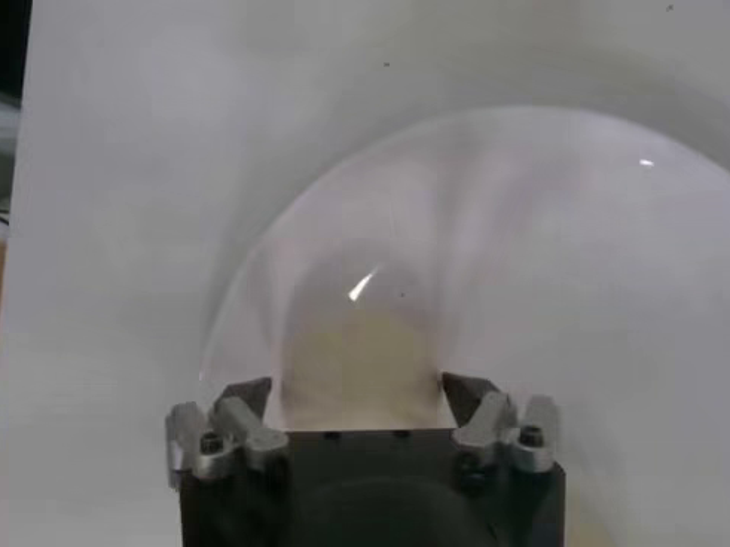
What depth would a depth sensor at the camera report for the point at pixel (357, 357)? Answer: about 25.2 centimetres
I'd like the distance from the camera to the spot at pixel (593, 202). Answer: about 25.3 centimetres
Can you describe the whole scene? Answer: A dark gripper with two metal-jointed fingers reaches in from the bottom of the view. Beyond it is a large, smooth, pale round object with shiny highlights, and a yellowish patch shows between the fingers. Around it is a plain pale surface, with a dark strip at the upper left edge.
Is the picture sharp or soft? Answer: Rather soft and slightly blurry
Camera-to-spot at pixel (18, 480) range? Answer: about 25.6 centimetres
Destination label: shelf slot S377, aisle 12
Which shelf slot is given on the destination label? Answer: S377
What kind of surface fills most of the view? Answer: A plain, pale grey-white flat surface
